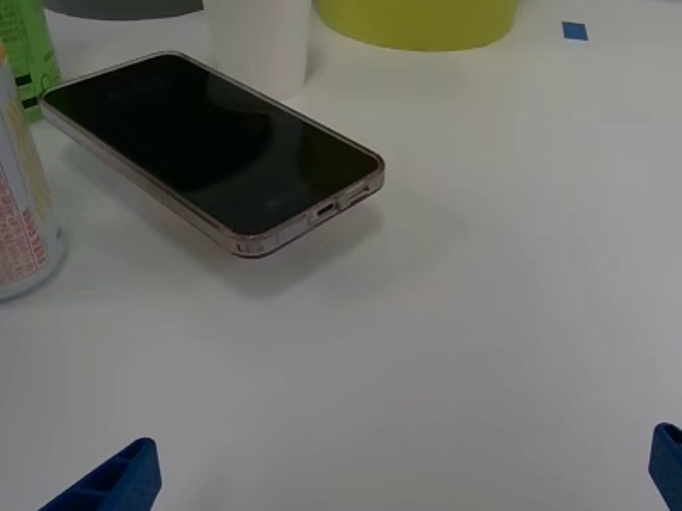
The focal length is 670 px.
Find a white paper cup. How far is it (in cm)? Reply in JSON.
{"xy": [255, 2], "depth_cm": 35.9}
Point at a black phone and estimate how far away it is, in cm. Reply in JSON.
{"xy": [211, 149], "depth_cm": 28.6}
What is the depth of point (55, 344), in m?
0.25
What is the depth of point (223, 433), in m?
0.22
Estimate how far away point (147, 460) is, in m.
0.14
